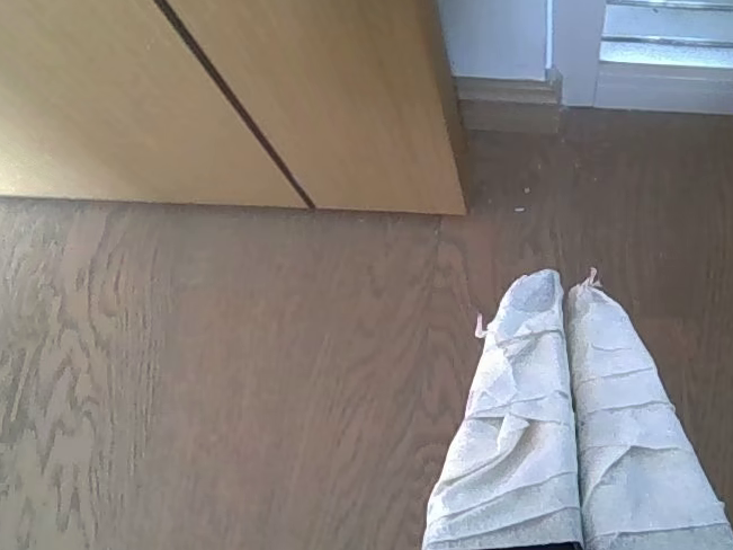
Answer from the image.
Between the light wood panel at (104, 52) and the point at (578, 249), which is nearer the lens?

The light wood panel at (104, 52).

